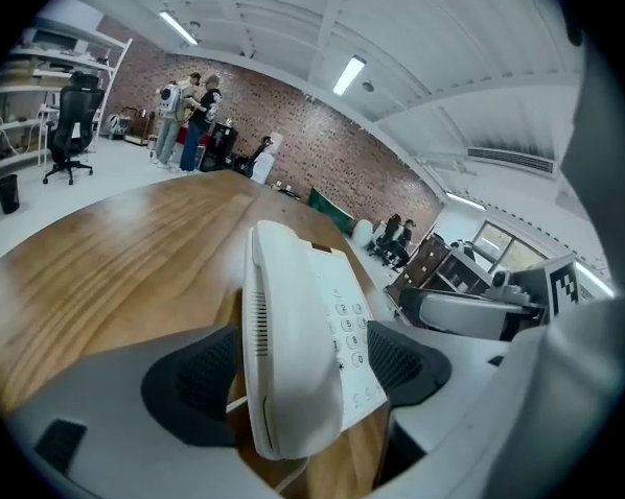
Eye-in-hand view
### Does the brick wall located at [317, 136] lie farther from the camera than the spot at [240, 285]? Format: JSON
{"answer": true}

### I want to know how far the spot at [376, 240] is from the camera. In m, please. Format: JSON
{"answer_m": 3.629}

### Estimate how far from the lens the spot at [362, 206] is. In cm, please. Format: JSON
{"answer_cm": 373.4}

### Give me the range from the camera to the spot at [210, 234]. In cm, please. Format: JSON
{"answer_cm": 24.0}

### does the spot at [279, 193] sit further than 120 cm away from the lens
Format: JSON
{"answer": false}

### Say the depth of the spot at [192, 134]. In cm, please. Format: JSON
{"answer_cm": 164.7}

